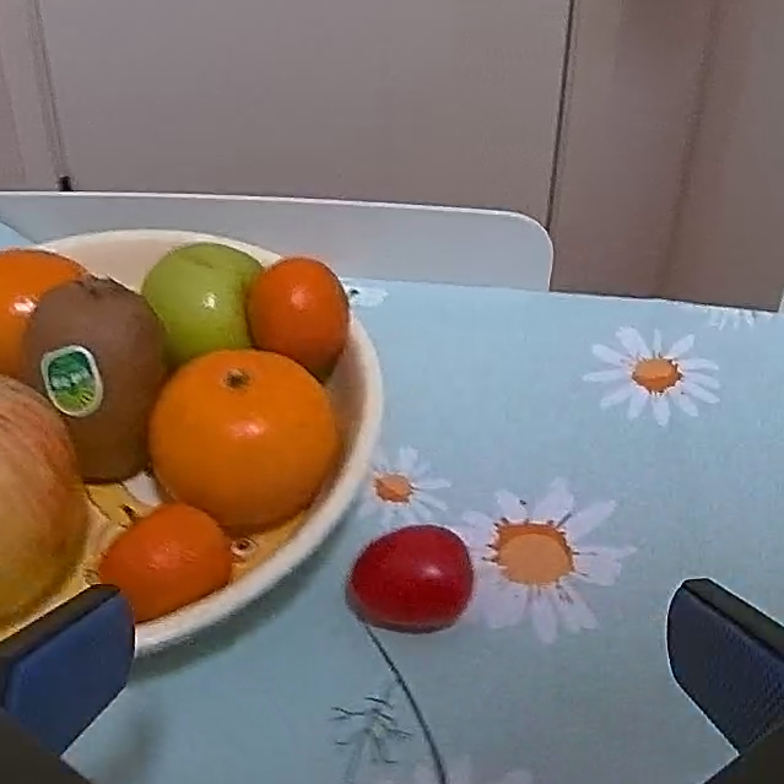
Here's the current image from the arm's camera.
Query: A card covers exactly one half of the image, left or right. Which half must it be if the kiwi is hidden?
Options: left | right
Result: left
Query: Which direction should the kiwi be nudged, right or left, to bring it sideways toward the small red fruit at (x=415, y=576) in the picture?
Options: right | left
Result: right
Query: Using screen coordinates where y increases downward, is the dy needed to move a cursor from the small red fruit at (x=415, y=576) to the kiwi negative or positive?
Options: positive | negative
Result: negative
Query: If your eyes travel down the frame, which of the small red fruit at (x=415, y=576) or the kiwi is the final one they meet?
Options: the kiwi | the small red fruit
Result: the small red fruit
